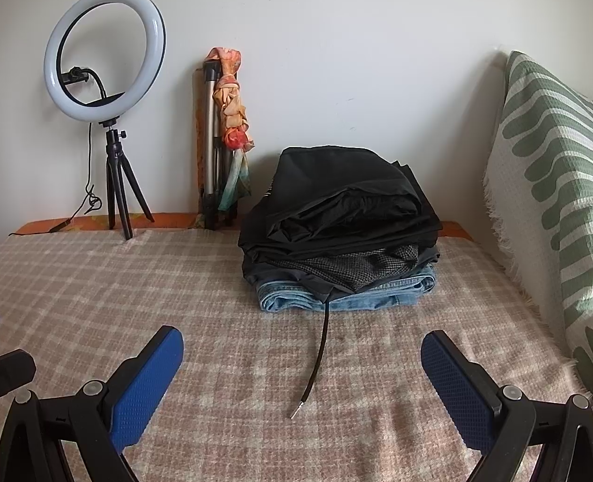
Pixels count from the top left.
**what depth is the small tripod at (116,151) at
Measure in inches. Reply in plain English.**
It's 17.3 inches away.

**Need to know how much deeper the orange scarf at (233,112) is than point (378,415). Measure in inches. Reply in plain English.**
About 7.8 inches further away.

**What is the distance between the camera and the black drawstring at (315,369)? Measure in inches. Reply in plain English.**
Its depth is about 10.7 inches.

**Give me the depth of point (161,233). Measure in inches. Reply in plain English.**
I'd estimate 19.6 inches.

